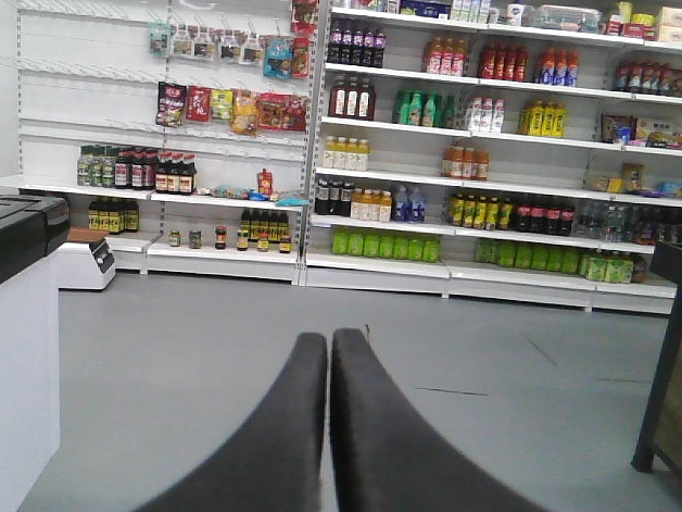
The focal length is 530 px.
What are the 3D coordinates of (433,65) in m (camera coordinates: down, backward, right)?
(-1.073, -3.014, 0.523)

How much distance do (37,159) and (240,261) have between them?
1426 millimetres

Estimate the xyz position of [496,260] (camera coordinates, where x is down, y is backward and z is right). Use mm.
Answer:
(26, -3487, 998)

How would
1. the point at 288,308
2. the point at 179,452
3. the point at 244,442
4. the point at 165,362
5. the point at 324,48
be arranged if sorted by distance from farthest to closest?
the point at 324,48 → the point at 288,308 → the point at 165,362 → the point at 179,452 → the point at 244,442

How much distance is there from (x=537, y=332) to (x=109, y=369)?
213.4cm

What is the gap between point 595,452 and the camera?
6.297ft

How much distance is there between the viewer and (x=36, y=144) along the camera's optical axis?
3.228m

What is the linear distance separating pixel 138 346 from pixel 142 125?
62.28 inches

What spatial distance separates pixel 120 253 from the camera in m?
3.031

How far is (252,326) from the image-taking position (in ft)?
8.249

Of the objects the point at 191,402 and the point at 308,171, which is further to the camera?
the point at 308,171

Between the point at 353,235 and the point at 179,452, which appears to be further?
the point at 353,235

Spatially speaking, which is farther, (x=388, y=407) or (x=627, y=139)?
(x=627, y=139)

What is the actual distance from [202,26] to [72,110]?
3.067 feet

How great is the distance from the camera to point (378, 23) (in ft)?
9.810

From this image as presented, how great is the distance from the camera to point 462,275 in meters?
3.201

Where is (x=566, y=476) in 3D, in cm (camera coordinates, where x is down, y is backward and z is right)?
(69.8, -177.3, 71.3)

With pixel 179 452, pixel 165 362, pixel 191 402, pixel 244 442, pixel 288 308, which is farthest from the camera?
pixel 288 308

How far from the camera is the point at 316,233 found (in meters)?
3.468

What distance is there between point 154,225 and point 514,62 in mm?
2353

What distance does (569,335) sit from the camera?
2959 mm

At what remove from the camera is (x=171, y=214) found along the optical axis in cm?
337.2

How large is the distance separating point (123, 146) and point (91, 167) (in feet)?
0.833
